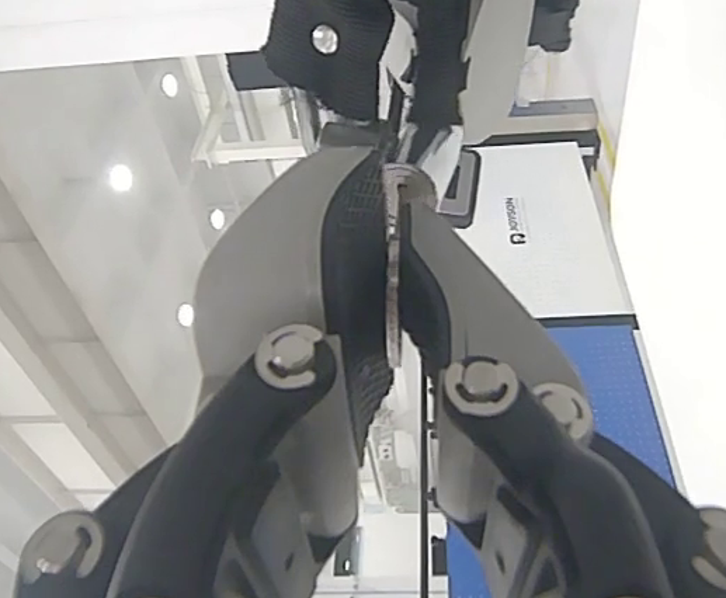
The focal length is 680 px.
what is distance between the key located at 396,263 and the point at 693,101
Give it in m.
0.524
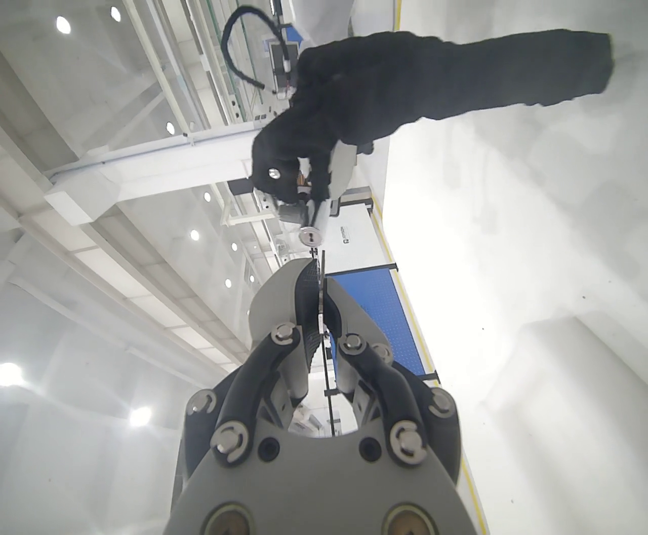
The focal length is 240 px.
what is distance between the round keyhole located at 310,236 and the key located at 321,303
Give it in m.
0.060
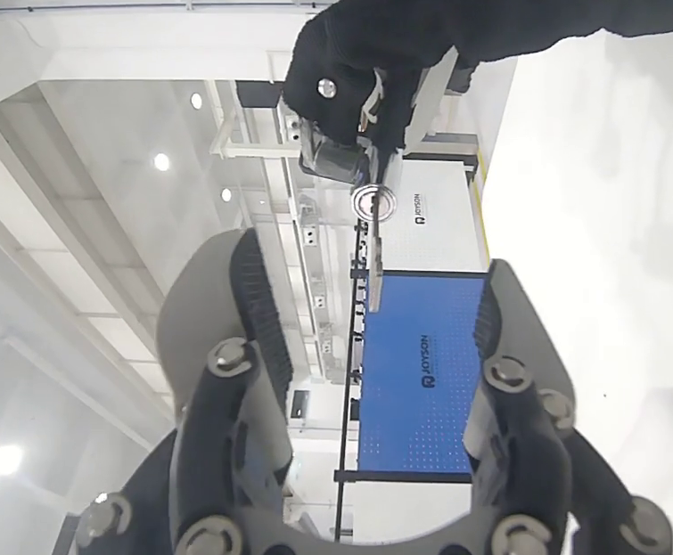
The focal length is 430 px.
what is distance between the point at 57,325 and the point at 130,367
Give it in m.
1.377
